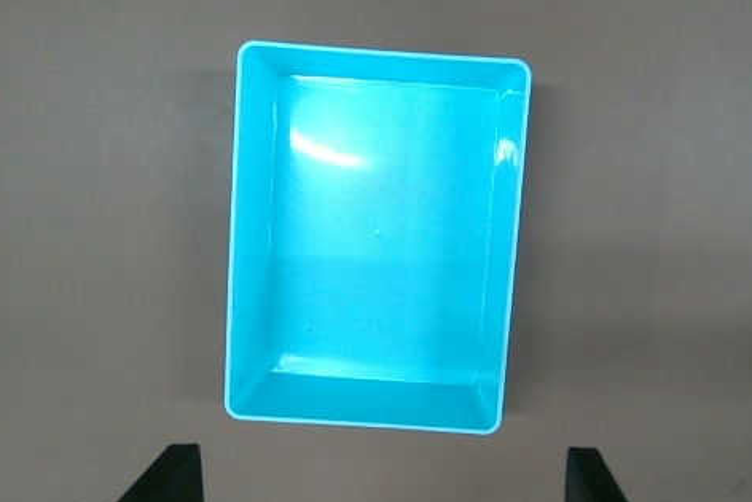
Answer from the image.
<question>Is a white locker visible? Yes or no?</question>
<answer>no</answer>
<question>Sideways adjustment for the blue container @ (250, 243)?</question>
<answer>left 14.6cm</answer>
